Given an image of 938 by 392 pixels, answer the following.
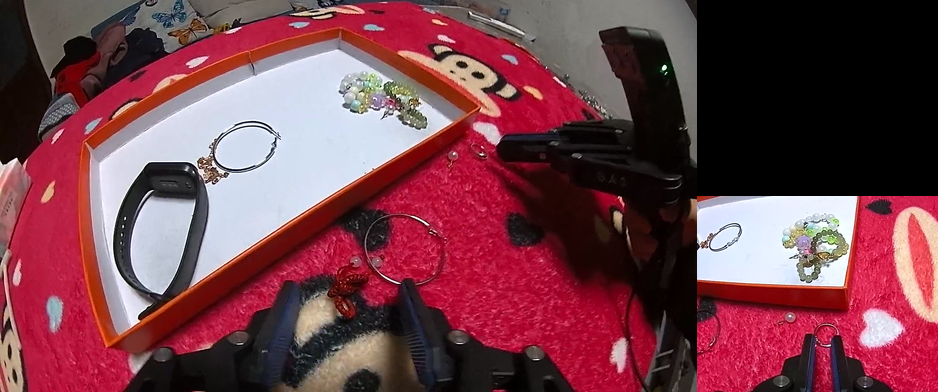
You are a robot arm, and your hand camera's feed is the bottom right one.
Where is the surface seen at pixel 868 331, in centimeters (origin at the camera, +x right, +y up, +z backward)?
(3.6, -2.7, -14.5)

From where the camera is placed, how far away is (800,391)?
0.255 ft

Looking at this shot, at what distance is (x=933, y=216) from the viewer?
7.81 inches

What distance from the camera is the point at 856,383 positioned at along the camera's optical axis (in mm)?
81

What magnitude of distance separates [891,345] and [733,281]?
157mm

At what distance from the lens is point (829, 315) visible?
159 mm

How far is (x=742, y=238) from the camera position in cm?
23.6

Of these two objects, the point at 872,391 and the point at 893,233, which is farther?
the point at 893,233

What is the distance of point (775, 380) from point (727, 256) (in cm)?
18.4

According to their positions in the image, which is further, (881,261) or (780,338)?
(881,261)

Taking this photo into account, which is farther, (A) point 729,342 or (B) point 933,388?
(A) point 729,342

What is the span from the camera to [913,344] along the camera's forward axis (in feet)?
0.429

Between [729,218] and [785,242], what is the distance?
0.132 m

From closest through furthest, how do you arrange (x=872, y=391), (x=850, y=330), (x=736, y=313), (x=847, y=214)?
1. (x=872, y=391)
2. (x=850, y=330)
3. (x=736, y=313)
4. (x=847, y=214)

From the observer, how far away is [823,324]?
0.155 meters

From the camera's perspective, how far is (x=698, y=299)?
0.195 m

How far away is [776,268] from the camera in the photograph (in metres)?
0.196

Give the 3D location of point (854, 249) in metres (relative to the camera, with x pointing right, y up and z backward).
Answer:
(0.031, 0.038, -0.171)

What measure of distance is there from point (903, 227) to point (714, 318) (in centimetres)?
21.1

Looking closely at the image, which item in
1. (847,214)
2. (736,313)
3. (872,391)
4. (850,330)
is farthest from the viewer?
(847,214)

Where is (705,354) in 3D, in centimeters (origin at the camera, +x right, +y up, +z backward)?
(-9.7, -5.3, -15.6)

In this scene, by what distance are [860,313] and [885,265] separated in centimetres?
5.3

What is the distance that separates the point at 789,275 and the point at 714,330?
0.280 feet
